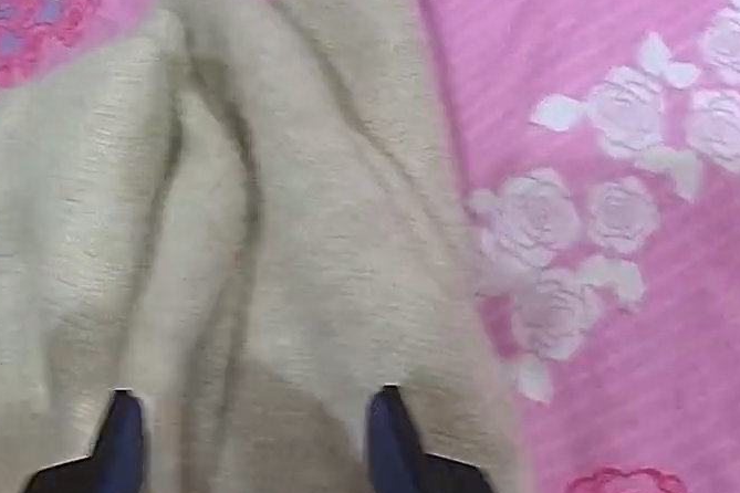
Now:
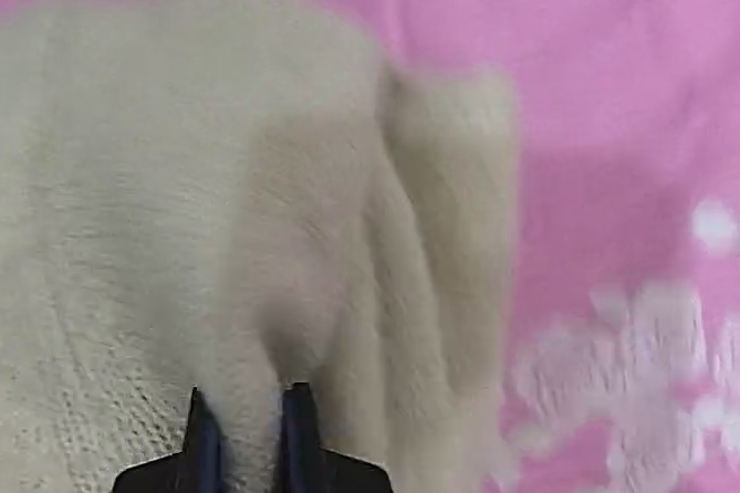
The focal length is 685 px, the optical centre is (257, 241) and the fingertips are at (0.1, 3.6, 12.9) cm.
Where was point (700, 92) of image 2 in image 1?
[531, 10]
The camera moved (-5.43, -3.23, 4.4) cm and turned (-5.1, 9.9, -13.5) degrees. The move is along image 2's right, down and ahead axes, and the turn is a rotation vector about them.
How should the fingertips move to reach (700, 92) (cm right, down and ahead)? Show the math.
In image 1: (531, 10)
Lens distortion: too large to triangulate
Depth: about 16.2 cm
Right of the camera: about 12.6 cm
Down from the camera: about -4.3 cm
Offset = (right, down, depth) - fingertips = (12.6, -4.3, 16.2) - (0.1, 3.6, 12.9) = (12.5, -7.9, 3.3) cm
Would closing now pinch that exact spot? no
